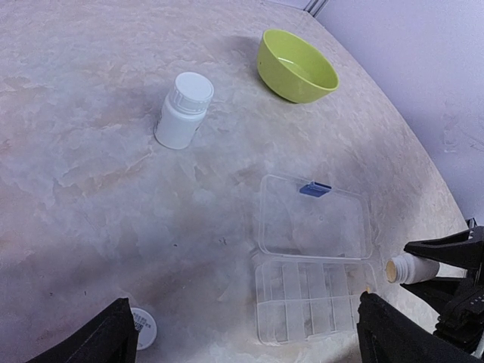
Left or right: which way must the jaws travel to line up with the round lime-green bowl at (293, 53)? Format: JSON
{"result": "right"}
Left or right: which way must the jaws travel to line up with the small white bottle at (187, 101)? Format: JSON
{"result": "left"}
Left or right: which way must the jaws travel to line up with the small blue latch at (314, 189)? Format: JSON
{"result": "right"}
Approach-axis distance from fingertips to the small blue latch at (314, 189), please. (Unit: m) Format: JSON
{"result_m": 0.151}
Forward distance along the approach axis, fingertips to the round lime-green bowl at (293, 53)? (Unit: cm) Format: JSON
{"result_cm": 32.0}
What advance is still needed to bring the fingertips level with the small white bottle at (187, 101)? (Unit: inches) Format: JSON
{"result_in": 4.5}
